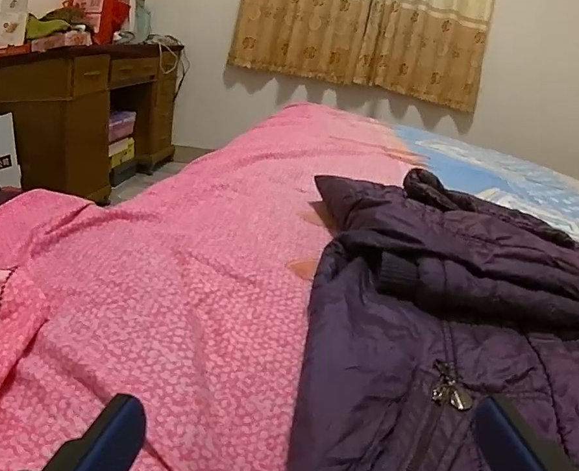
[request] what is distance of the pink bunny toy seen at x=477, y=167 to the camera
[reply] Not in the image
[request] Give the pixel coordinates of the pink sheet.
[reply] x=189, y=297
[request] i need the depth for the cluttered wooden desk seen at x=79, y=115
[reply] 1455 mm
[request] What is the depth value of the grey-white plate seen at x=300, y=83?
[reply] Grey-white plate not visible
[request] Please tell me the depth of the spot at x=435, y=244 as seen from the camera.
[reply] 340 mm
[request] What's the range from the camera to the spot at x=115, y=62?
[reply] 1633 mm
